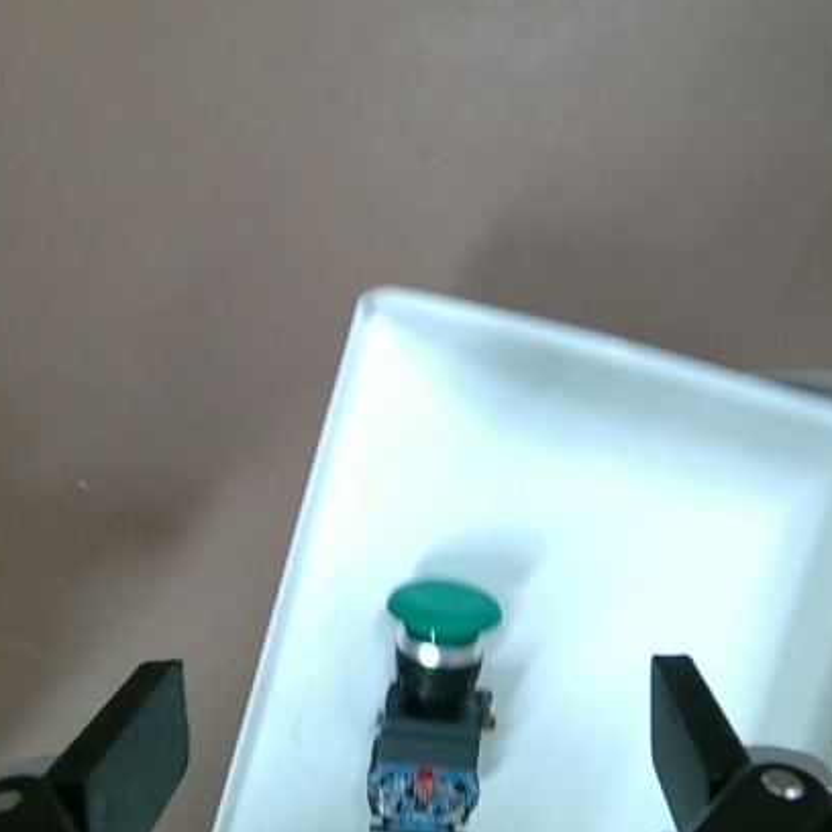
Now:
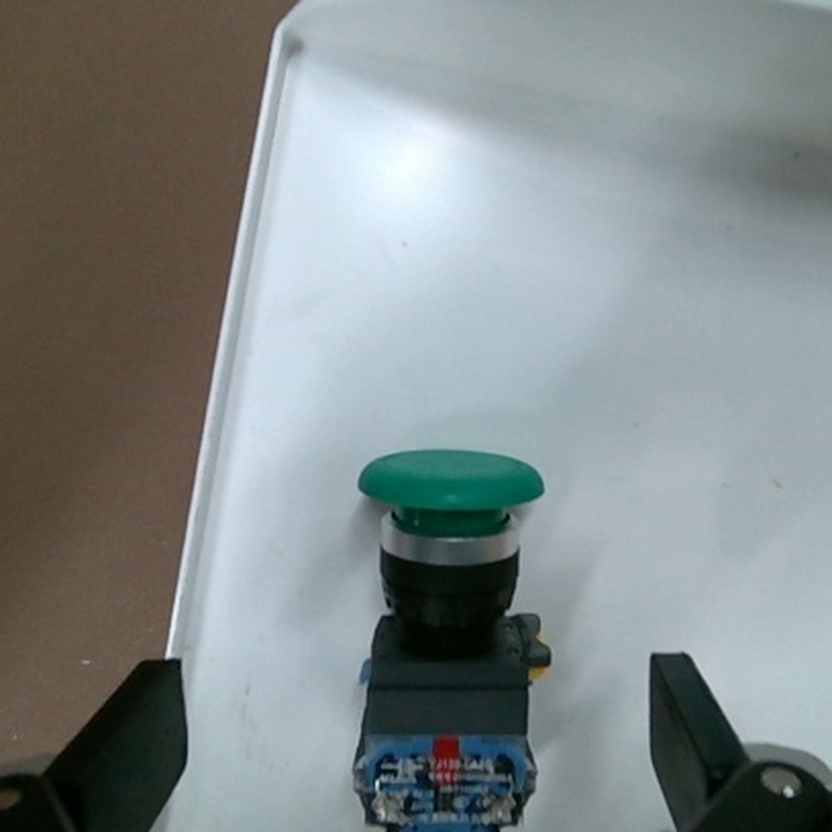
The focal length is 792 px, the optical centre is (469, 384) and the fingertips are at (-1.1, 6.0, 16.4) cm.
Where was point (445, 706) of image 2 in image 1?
[427, 747]
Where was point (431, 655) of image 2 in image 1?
[421, 715]
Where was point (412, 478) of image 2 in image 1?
[420, 607]
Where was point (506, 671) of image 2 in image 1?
[467, 729]
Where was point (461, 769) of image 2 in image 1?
[433, 787]
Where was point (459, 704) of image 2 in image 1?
[436, 747]
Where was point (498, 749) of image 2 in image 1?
[457, 776]
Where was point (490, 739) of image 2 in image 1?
[453, 769]
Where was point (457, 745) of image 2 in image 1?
[432, 771]
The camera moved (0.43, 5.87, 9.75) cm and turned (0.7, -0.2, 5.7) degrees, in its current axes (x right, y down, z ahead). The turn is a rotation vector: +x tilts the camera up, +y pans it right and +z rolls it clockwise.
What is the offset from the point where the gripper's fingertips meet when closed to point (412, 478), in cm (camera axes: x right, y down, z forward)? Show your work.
In image 1: (420, 607)
Lens distortion: small
With the camera's turn undone = (420, 607) rotated by (-0.7, 0.2, -5.7) degrees = (446, 621)
Disparity in y = 621 − 478 = 143 px
Pixels from centre = 621 − 384 = 237 px
Depth = (focal length × move down − pixels from centre × move ahead) ÷ disparity = (792 × 5.87 − 237 × 9.75) ÷ 143 = (4649.04 − 2310.75) ÷ 143 = 2338.29 ÷ 143 = 16.4 cm
Right of the camera = (x − centre x) × depth ÷ focal length = (412 − 469) × 16.4 ÷ 792 = -1.2 cm
Down from the camera = (y − centre y) × depth ÷ focal length = (478 − 384) × 16.4 ÷ 792 = 1.9 cm
Offset = (right, down, depth) − fingertips = (-1.2, 1.9, 16.4) − (-1.1, 6.0, 16.4) = (-0.1, -4.1, 0.0) cm
Would closing now pinch that exact spot? no
